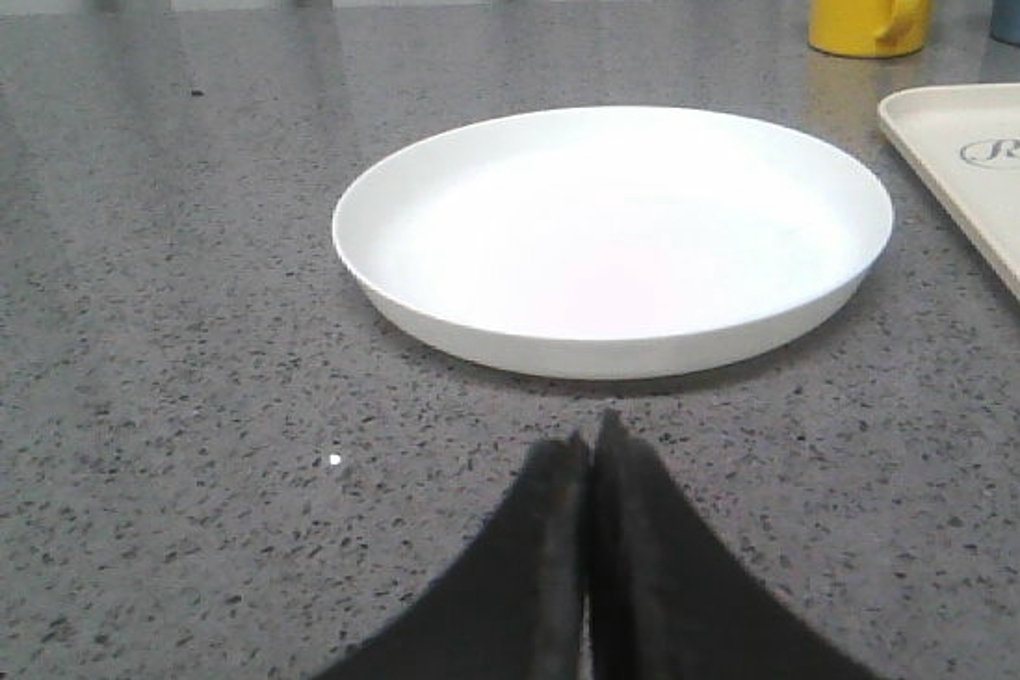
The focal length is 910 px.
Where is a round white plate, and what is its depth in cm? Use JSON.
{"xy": [604, 240], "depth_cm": 32.6}
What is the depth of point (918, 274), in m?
0.30
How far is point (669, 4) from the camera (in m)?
0.68
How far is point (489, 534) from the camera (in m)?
0.09
